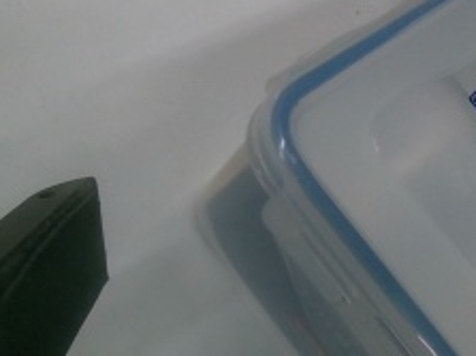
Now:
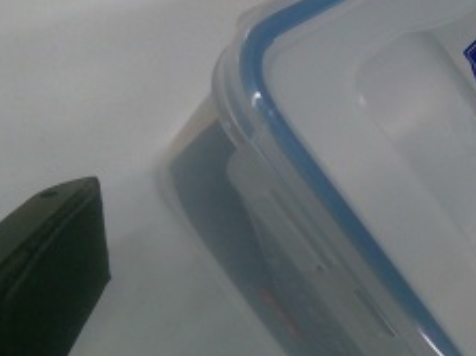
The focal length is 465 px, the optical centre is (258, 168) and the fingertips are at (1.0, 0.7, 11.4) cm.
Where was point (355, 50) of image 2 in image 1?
[371, 102]
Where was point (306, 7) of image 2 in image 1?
[327, 68]
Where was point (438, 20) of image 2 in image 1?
[446, 69]
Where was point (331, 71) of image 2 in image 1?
[351, 123]
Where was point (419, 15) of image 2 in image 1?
[428, 67]
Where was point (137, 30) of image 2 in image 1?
[175, 82]
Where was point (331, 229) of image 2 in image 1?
[354, 263]
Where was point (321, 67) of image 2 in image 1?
[342, 120]
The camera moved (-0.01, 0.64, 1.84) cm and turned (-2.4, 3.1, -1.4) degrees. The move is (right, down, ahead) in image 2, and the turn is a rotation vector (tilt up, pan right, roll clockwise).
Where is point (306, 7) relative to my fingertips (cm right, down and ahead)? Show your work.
Match in image 1: (327, 68)
Lens distortion: small
Corrected for the turn = (327, 68) rotated by (2.4, -3.1, 1.4) degrees = (305, 50)
Shift in y = 50 − 7 = 43 px
Pixels from centre = 50 − 168 = -118 px
Depth = (focal length × move down − pixels from centre × move ahead) / shift = (465 × 0.64 − (-118) × 1.84) / 43 = (297.6 − (-217.12)) / 43 = 514.72 / 43 = 12.0 cm
Right of the camera = (x − centre x) × depth / focal length = (306 − 258) × 12.0 / 465 = 1.2 cm
Down from the camera = (y − centre y) × depth / focal length = (7 − 168) × 12.0 / 465 = -4.2 cm
From the fingertips = (right, down, depth) − fingertips = (1.2, -4.2, 12.0) − (1.0, 0.7, 11.4) = (0.2, -4.9, 0.6) cm
Between the fingers? no
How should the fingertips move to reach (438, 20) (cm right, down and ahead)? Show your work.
Match in image 1: (446, 69)
Lens distortion: small
Corrected for the turn = (446, 69) rotated by (2.4, -3.1, 1.4) degrees = (422, 55)
Shift in y = 55 − 20 = 35 px
Pixels from centre = 55 − 168 = -113 px
Depth = (focal length × move down − pixels from centre × move ahead) / shift = (465 × 0.64 − (-113) × 1.84) / 35 = (297.6 − (-207.92)) / 35 = 505.52 / 35 = 14.4 cm
Right of the camera = (x − centre x) × depth / focal length = (438 − 258) × 14.4 / 465 = 5.6 cm
Down from the camera = (y − centre y) × depth / focal length = (20 − 168) × 14.4 / 465 = -4.6 cm
From the fingertips = (right, down, depth) − fingertips = (5.6, -4.6, 14.4) − (1.0, 0.7, 11.4) = (4.6, -5.3, 3.0) cm
Between the fingers? no
